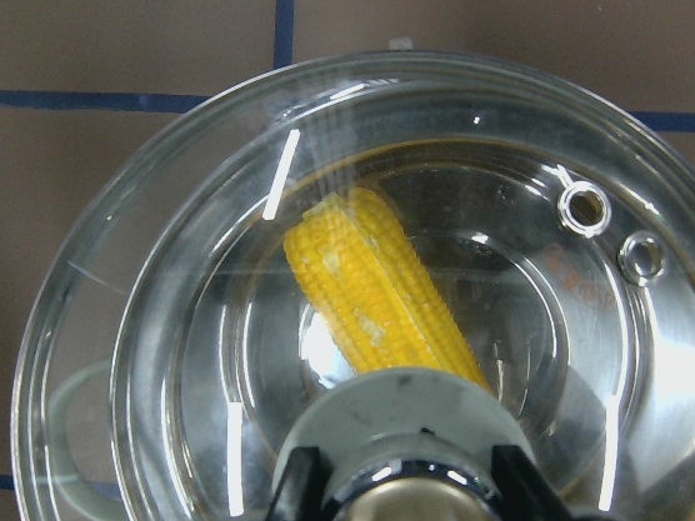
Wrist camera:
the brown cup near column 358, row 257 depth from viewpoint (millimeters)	not in this picture
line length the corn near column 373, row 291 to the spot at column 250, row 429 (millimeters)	83
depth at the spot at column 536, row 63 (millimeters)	306
